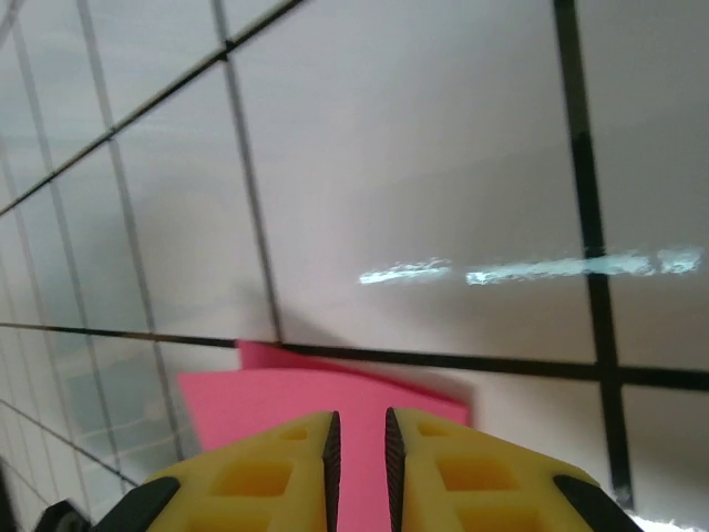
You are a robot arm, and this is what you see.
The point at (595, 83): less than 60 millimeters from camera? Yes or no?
no
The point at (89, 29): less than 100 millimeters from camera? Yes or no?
no
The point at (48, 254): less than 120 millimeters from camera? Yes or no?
no
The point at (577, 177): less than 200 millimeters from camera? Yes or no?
yes
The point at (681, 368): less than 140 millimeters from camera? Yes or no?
yes
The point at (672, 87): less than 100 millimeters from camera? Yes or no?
yes
